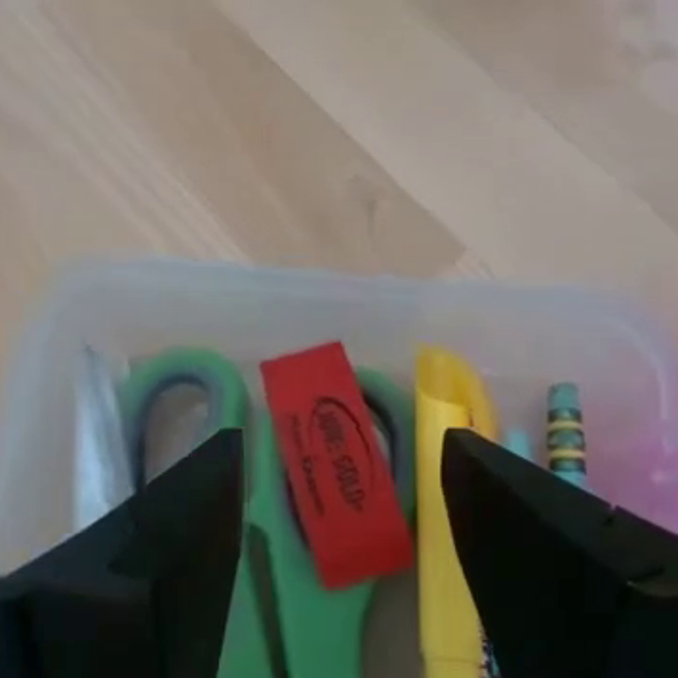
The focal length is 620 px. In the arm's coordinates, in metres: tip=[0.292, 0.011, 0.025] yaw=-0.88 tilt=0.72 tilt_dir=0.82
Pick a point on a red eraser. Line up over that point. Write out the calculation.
Red eraser: pixel (345, 498)
Where the gripper would land: (346, 468)
Offset right in the image ≈ 0.000 m
Offset up in the image ≈ -0.006 m
Image right, in the arm's axes = (cos(yaw), sin(yaw)) = (cos(-0.88), sin(-0.88)) = (0.637, -0.771)
Image up, in the arm's axes = (-sin(yaw), cos(yaw)) = (0.771, 0.637)
Move = offset right × image right + offset up × image up = 0.000 × (0.637, -0.771) + (-0.006) × (0.771, 0.637) = (-0.005, -0.004) m
New position = tip + move = (0.292, 0.011) + (-0.005, -0.004) = (0.287, 0.007) m
Length of the move = √((-0.005)² + (-0.004)²) = 0.006 m
Lined up before the move (within 0.02 m)? 0.006 < 0.02, so yes
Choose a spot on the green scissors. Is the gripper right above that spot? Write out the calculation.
Green scissors: pixel (294, 627)
Where the gripper would land: (346, 468)
Offset right in the image ≈ -0.012 m
Offset up in the image ≈ -0.032 m
Image right, in the arm's axes = (cos(yaw), sin(yaw)) = (cos(-0.88), sin(-0.88)) = (0.637, -0.771)
Image up, in the arm's axes = (-sin(yaw), cos(yaw)) = (0.771, 0.637)
Move = offset right × image right + offset up × image up = -0.012 × (0.637, -0.771) + (-0.032) × (0.771, 0.637) = (-0.032, -0.011) m
New position = tip + move = (0.292, 0.011) + (-0.032, -0.011) = (0.260, 0.000) m
Length of the move = √((-0.032)² + (-0.011)²) = 0.034 m
Lined up (within 0.02 m)? 0.034 ≥ 0.02, so no
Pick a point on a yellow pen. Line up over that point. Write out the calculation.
Yellow pen: pixel (456, 406)
Where the gripper would land: (346, 468)
Offset right in the image ≈ 0.023 m
Offset up in the image ≈ 0.012 m
Image right, in the arm's axes = (cos(yaw), sin(yaw)) = (cos(-0.88), sin(-0.88)) = (0.637, -0.771)
Image up, in the arm's axes = (-sin(yaw), cos(yaw)) = (0.771, 0.637)
Move = offset right × image right + offset up × image up = 0.023 × (0.637, -0.771) + 0.012 × (0.771, 0.637) = (0.024, -0.010) m
New position = tip + move = (0.292, 0.011) + (0.024, -0.010) = (0.316, 0.001) m
Length of the move = √(0.024² + (-0.010)²) = 0.026 m
Lined up before the move (within 0.02 m)? 0.026 ≥ 0.02, so no
